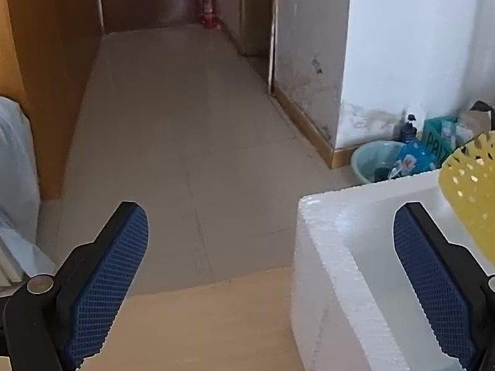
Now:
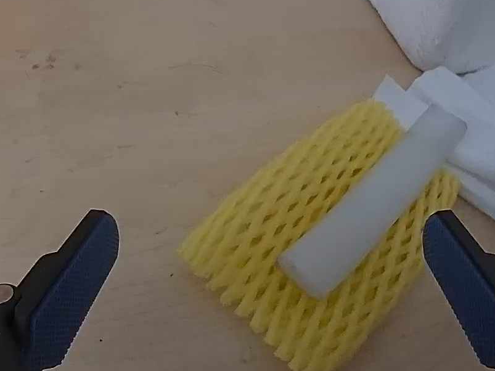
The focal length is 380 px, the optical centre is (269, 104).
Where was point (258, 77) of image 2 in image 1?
out of view
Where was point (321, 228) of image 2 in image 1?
out of view
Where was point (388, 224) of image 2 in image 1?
out of view
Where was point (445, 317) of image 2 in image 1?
out of view
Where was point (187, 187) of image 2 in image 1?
out of view
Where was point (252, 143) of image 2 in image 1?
out of view
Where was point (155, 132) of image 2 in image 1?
out of view
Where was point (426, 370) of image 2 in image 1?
out of view
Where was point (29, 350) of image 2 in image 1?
on the gripper
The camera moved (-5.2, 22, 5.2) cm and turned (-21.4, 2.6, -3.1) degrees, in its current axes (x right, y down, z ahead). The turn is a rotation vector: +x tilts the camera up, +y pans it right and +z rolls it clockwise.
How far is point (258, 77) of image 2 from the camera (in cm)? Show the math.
In image 1: out of view, so can't triangulate
Estimated depth ≈ 20.1 cm
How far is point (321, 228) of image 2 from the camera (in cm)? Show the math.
In image 1: out of view, so can't triangulate
Estimated depth ≈ 12.8 cm
